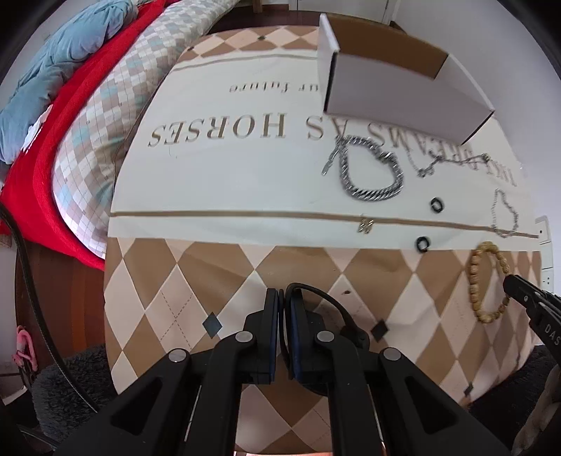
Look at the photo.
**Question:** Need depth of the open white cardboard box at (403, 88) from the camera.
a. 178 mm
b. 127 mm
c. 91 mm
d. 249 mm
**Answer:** b.

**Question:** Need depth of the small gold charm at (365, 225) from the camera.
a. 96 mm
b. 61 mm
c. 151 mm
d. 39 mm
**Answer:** c.

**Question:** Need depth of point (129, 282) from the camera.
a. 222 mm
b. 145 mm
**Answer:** b.

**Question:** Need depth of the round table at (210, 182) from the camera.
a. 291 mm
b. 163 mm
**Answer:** b.

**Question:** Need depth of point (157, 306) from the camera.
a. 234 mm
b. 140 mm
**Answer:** b.

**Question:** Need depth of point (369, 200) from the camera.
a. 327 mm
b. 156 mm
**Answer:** b.

